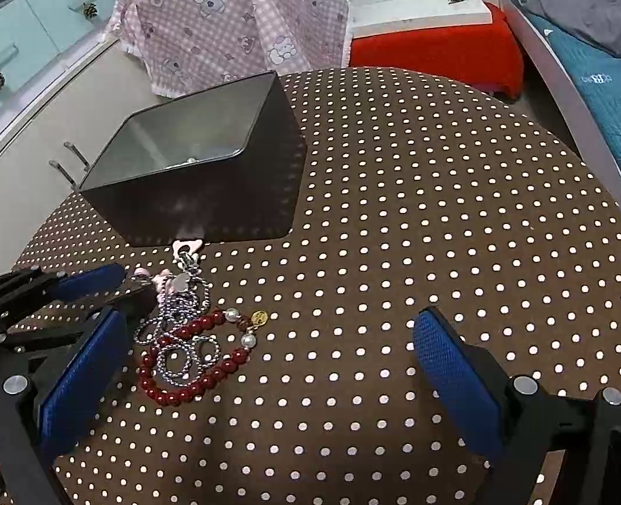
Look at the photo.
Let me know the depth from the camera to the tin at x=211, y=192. approx. 0.20m
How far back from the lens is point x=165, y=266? approx. 0.24m
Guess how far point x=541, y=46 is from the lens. approx. 0.79m
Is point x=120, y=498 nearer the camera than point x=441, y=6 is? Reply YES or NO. YES
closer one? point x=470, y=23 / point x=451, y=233 point x=451, y=233
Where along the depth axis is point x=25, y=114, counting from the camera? approx. 0.62m
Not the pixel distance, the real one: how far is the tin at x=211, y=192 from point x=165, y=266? approx. 0.08m
